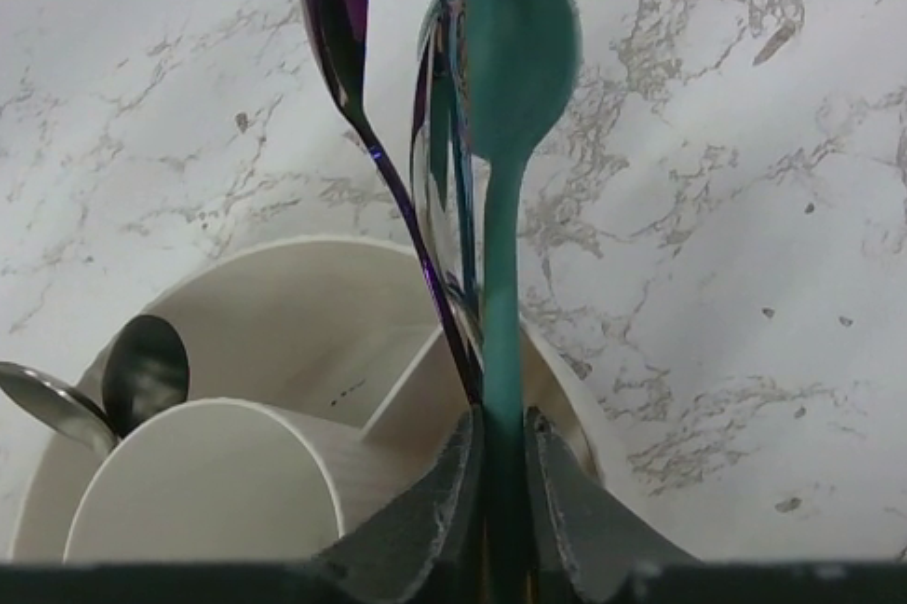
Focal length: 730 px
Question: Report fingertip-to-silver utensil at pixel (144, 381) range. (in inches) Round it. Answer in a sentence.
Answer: The fingertips are 4 inches from the silver utensil at pixel (144, 381).

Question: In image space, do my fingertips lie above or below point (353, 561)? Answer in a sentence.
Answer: In the photo, the fingertips are above point (353, 561).

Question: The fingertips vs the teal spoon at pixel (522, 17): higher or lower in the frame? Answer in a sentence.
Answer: In the frame, the fingertips appear lower than the teal spoon at pixel (522, 17).

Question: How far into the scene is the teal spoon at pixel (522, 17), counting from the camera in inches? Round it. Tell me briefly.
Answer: 6 inches from the camera.

